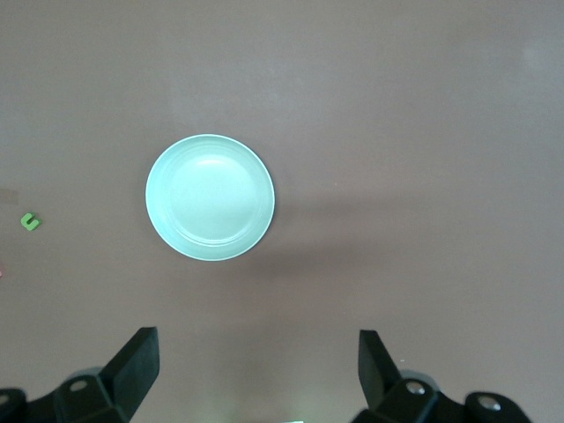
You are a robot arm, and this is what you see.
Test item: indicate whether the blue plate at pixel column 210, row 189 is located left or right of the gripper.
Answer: left
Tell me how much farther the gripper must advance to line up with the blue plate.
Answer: 39.2 centimetres
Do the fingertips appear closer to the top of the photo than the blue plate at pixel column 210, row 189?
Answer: no
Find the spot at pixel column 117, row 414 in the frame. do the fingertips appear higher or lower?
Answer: higher
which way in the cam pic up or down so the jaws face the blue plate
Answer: up
